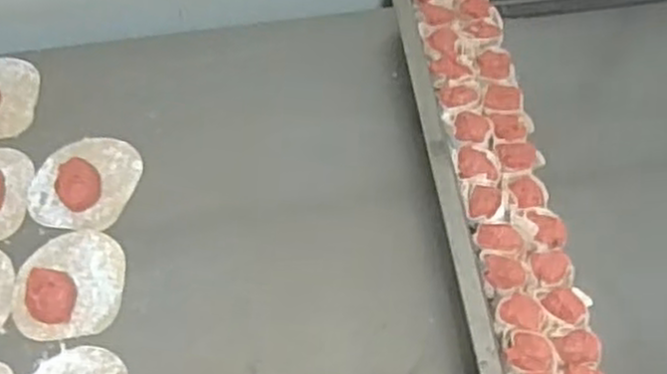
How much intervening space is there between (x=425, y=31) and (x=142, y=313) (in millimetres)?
317

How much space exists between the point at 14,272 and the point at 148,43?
0.234 meters

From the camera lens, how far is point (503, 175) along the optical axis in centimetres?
57.2

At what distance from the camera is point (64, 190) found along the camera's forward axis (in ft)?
1.937

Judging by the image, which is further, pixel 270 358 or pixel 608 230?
pixel 608 230

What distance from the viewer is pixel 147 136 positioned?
2.064 feet

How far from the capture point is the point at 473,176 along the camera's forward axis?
57.3 cm

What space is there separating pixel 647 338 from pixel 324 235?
9.48 inches

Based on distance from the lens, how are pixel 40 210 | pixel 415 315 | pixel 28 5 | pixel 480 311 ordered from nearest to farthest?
pixel 480 311 → pixel 415 315 → pixel 40 210 → pixel 28 5

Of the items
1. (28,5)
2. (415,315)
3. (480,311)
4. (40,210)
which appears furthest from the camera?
(28,5)

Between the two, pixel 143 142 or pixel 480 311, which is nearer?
pixel 480 311

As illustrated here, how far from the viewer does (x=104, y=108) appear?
64.4 centimetres

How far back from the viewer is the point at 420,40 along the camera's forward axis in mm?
625

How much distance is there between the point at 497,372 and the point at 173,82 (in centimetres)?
35.8

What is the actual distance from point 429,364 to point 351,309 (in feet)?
0.217

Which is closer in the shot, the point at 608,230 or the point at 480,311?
the point at 480,311

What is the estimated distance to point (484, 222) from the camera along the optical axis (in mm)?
552

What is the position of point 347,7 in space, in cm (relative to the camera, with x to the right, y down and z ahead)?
(1.3, -16.3, 71.6)

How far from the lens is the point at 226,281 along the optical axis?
560 millimetres

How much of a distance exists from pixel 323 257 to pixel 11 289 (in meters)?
0.228

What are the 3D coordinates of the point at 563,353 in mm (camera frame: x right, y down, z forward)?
(149, 108, 497)

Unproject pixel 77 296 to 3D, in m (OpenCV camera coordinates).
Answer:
(-0.184, 0.079, 0.553)

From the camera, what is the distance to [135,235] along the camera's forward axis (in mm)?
586
